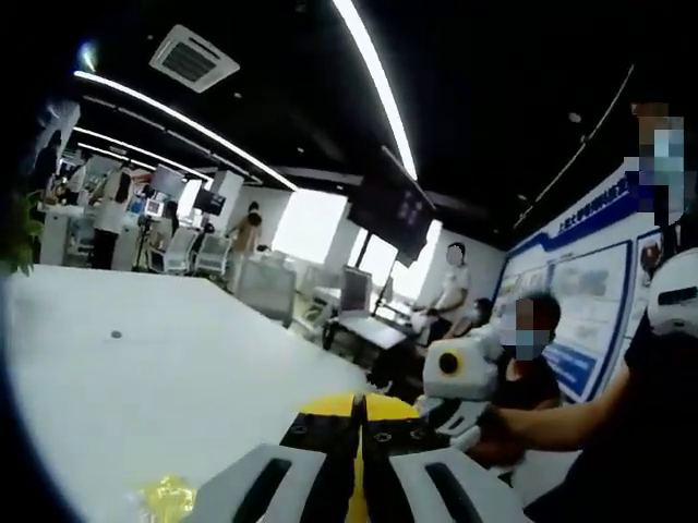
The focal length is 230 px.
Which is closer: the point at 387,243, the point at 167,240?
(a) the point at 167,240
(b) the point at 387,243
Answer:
b
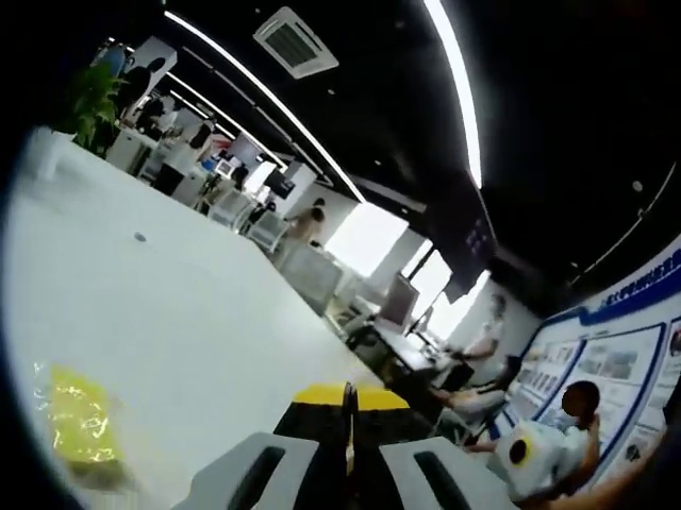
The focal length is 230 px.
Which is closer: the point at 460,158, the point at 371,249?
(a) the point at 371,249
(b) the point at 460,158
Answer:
b
